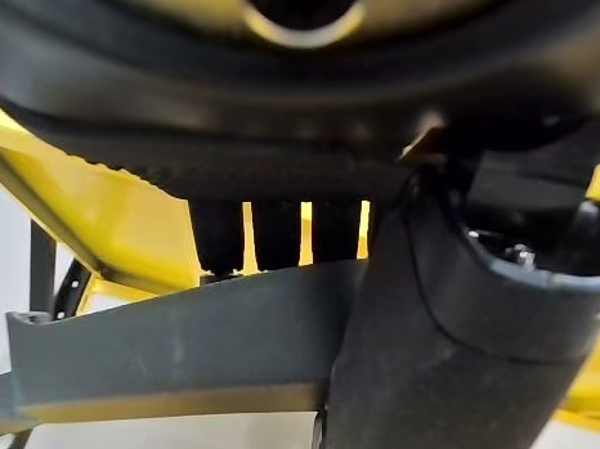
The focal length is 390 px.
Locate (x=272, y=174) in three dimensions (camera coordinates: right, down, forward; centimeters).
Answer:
(-0.5, -0.9, 7.6)

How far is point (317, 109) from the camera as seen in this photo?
63 mm

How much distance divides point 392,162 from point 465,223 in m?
0.017

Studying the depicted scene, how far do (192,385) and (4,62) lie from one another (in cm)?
7.4

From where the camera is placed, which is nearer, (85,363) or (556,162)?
(556,162)

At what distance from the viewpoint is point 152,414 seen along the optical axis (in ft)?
0.343

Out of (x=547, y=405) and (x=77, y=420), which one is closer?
(x=547, y=405)

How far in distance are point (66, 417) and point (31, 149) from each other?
3.91 inches

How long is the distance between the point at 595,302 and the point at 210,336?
0.079 m

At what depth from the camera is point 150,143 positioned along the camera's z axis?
0.069 meters

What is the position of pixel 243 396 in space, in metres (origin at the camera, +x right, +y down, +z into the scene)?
(-0.014, 0.043, 0.093)

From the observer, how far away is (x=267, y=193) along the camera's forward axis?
8.4 cm

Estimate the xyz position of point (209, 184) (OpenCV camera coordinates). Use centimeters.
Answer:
(-1.9, -0.8, 8.3)

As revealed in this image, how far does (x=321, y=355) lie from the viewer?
0.087 m

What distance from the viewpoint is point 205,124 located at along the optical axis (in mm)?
65

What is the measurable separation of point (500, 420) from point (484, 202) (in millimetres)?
40

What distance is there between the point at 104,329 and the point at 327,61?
0.302ft

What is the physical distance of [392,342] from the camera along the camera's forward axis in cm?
7.2

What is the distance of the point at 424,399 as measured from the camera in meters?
0.069

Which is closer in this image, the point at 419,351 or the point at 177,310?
the point at 419,351

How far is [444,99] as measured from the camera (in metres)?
0.060
